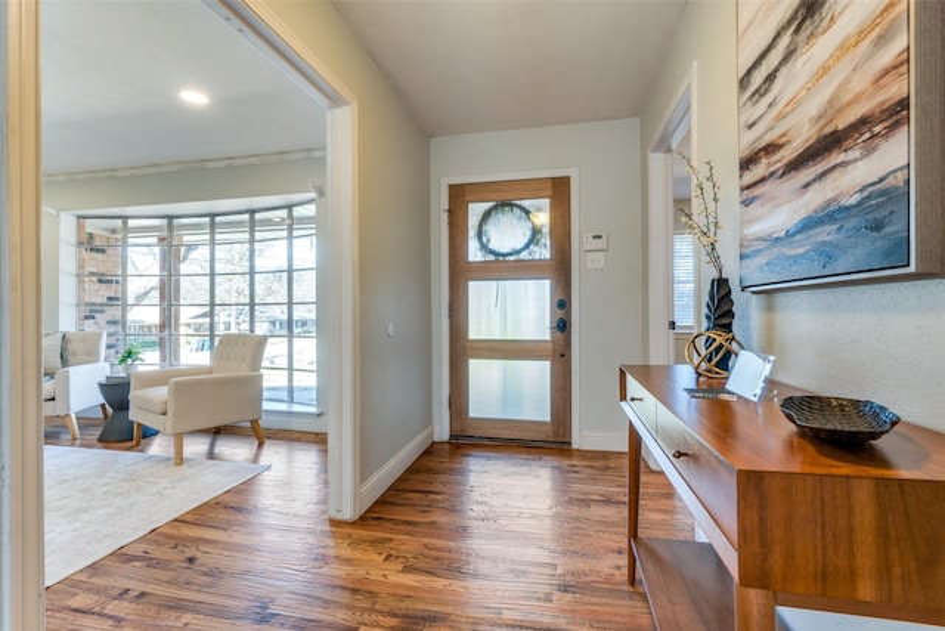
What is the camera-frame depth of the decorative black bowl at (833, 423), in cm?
66.1
